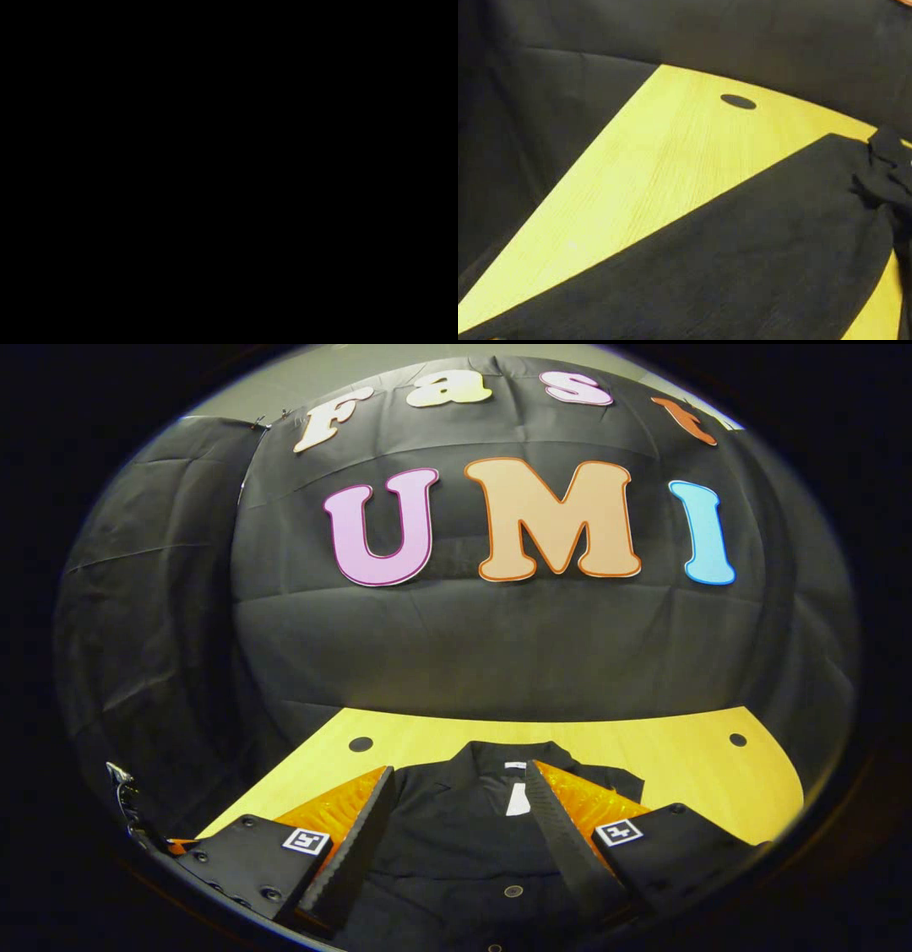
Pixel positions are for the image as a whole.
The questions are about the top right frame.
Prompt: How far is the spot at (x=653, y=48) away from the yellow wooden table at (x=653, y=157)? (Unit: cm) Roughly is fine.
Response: 40 centimetres

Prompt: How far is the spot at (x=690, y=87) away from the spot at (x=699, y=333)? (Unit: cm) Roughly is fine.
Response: 43 centimetres

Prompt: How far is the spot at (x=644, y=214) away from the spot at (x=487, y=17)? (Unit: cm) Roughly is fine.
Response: 64 centimetres

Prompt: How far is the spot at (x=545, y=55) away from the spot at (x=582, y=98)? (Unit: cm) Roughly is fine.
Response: 13 centimetres

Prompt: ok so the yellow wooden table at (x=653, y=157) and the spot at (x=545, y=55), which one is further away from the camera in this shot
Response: the spot at (x=545, y=55)

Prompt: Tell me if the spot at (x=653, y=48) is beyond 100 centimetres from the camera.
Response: no

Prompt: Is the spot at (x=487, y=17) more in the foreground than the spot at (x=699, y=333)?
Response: no

